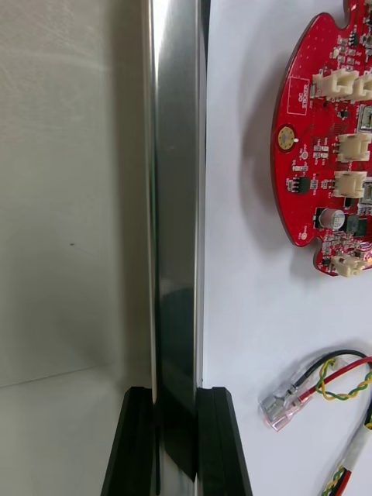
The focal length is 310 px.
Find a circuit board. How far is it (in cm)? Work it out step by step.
Location: (322, 133)
Edges: (321, 14), (321, 270)
Apparent span = 270 - 14 = 256 px
Real span ≈ 9.4 cm
Depth = focal length × real span / apparent span = 310 × 9.4 / 256 = 11.4 cm
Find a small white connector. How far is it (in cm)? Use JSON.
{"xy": [356, 147], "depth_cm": 11.2}
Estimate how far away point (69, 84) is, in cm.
8.2
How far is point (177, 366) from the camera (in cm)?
8.5
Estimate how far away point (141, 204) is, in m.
0.10
